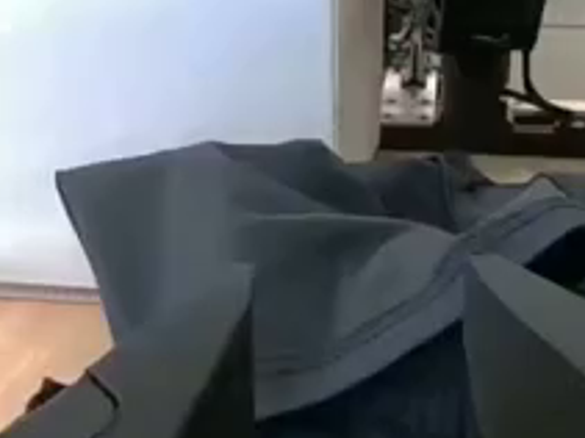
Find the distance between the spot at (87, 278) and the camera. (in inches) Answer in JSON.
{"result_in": 21.2}

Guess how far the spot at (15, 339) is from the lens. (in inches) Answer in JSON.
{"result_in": 19.5}

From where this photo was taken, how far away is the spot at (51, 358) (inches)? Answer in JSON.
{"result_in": 18.8}

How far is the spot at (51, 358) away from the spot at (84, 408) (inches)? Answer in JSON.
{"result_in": 16.8}

